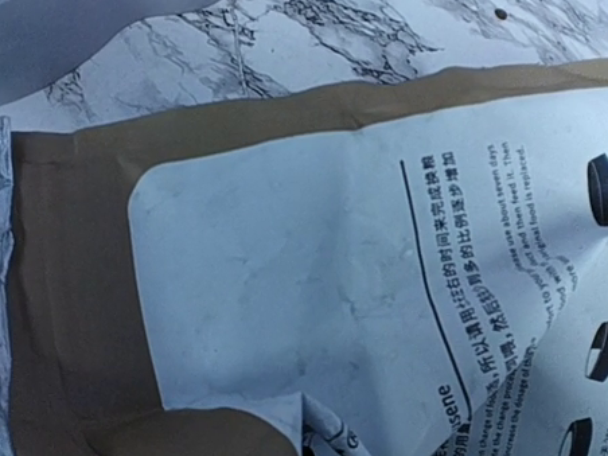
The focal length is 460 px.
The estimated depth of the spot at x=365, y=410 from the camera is 87 mm.
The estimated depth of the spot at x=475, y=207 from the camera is 105 mm.
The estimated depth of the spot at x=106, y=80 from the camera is 203 mm.
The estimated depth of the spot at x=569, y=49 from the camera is 278 mm.
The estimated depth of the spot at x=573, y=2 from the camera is 298 mm.
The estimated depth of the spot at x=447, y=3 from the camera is 262 mm.
